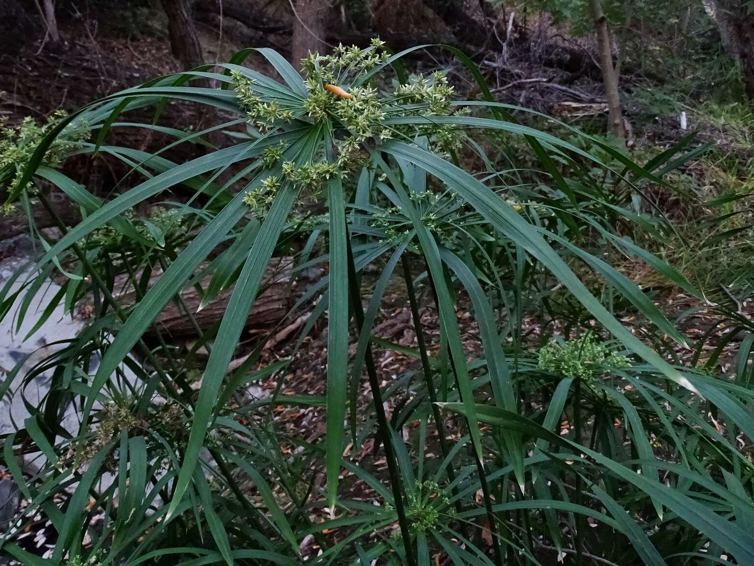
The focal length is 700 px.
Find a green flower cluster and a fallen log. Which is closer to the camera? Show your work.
Green flower cluster: pixel (344, 117), depth ≈ 50.3 cm
Fallen log: pixel (217, 307), depth ≈ 177.1 cm
Comparison: 50.3 < 177.1
Answer: green flower cluster
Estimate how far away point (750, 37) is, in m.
2.360
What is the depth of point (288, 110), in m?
0.526
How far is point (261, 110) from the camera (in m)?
0.510
